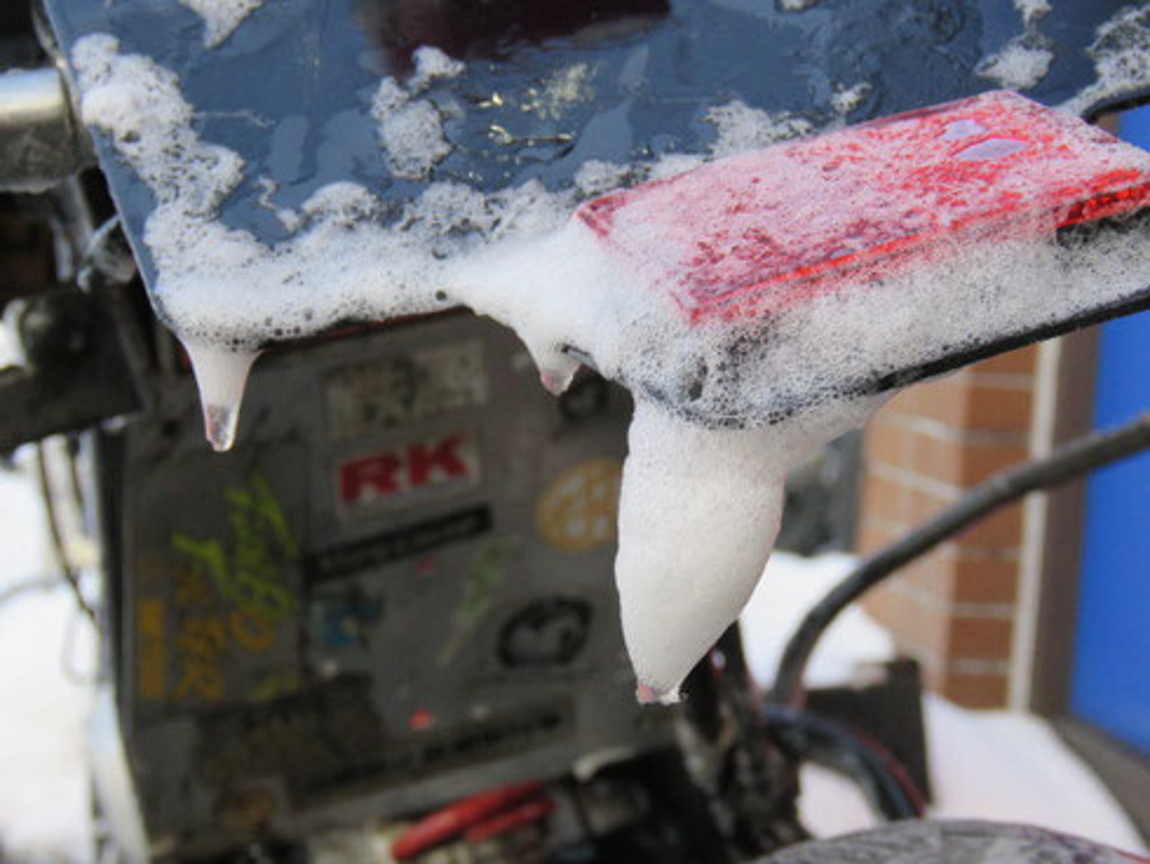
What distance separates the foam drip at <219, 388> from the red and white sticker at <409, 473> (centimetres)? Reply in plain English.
27.3 centimeters
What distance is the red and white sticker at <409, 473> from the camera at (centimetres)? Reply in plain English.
82.4 centimeters, roughly.
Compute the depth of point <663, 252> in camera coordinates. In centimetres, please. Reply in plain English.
Approximately 52.3 centimeters.
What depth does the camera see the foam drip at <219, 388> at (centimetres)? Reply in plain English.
I'd estimate 55.5 centimeters.
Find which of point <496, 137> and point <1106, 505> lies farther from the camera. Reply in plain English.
Point <1106, 505>, by depth.
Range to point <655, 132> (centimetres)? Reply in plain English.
It's roughly 56.6 centimeters from the lens.
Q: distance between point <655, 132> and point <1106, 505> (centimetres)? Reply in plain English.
They're about 73.5 centimeters apart.
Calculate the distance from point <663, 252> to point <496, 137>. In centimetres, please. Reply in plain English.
They're about 7.4 centimeters apart.
